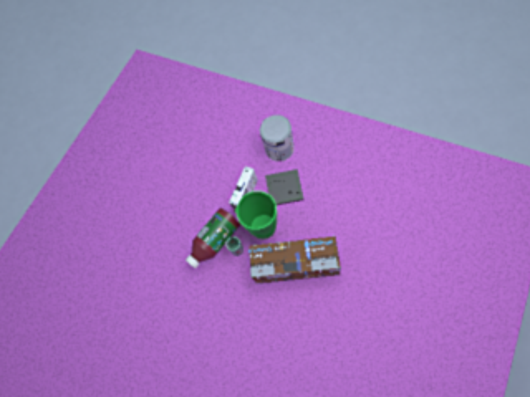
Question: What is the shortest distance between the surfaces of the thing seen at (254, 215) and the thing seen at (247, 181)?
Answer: 1.9 centimeters

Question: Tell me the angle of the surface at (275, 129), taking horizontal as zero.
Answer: 1°

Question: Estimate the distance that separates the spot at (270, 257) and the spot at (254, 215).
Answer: 13.5 centimeters

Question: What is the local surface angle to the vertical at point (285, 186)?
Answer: 89°

